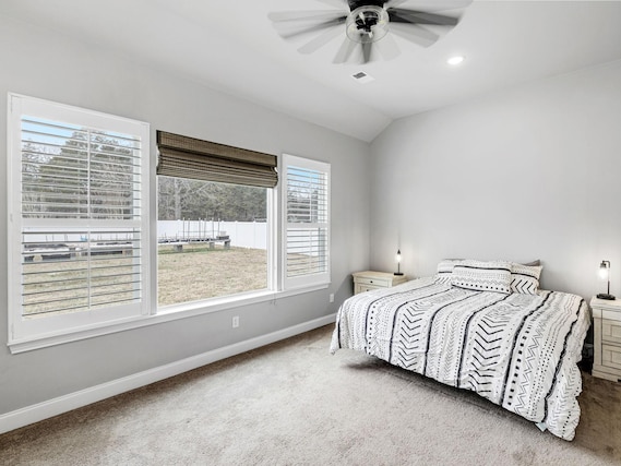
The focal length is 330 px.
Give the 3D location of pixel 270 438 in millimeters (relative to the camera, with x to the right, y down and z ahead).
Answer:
(-252, 1301, 2114)

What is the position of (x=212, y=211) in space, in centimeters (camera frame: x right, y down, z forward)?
(-101, -23, 347)

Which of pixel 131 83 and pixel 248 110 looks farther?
pixel 248 110

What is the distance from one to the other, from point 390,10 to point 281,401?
2.67 m

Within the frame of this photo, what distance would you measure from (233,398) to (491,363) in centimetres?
192

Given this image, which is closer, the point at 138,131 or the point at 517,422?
the point at 517,422

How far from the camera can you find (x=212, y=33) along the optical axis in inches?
108

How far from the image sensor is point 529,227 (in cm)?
365

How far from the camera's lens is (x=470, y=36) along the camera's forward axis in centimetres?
273

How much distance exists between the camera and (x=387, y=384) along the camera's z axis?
2.78m

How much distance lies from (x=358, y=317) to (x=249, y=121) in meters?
2.31

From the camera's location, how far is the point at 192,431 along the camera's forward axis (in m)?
2.20

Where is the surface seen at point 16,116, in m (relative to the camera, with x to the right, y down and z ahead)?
(-1.92, -0.77, 2.25)

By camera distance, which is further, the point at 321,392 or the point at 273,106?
the point at 273,106

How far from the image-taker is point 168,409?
8.04 feet

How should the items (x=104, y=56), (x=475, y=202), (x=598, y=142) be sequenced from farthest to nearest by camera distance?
(x=475, y=202), (x=598, y=142), (x=104, y=56)

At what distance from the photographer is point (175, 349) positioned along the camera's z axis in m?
3.01

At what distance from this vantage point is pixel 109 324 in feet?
8.56

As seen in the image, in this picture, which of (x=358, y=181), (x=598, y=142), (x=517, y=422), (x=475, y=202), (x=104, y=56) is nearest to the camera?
(x=517, y=422)

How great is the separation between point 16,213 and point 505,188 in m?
4.53

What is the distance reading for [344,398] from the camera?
2566mm

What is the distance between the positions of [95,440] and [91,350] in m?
0.67

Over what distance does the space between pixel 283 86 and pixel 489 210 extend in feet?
9.21
